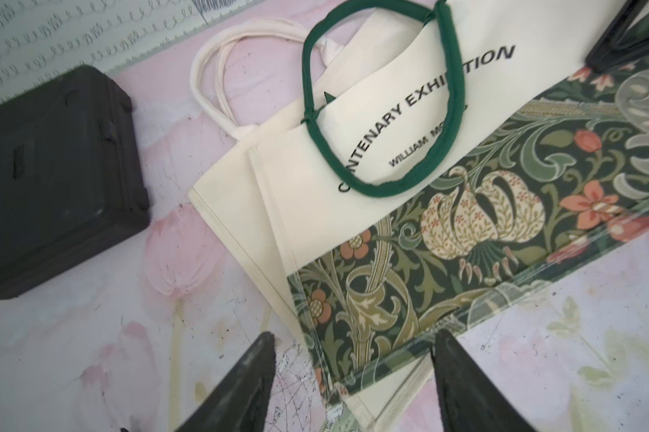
Relative to the gripper's fingertips, the closer of the plain cream bag seen at x=230, y=199 and the canvas bag seen at x=481, y=210 is the canvas bag.
With respect to the black case seen at x=59, y=176, the canvas bag seen at x=481, y=210 is positioned to the right in the frame.
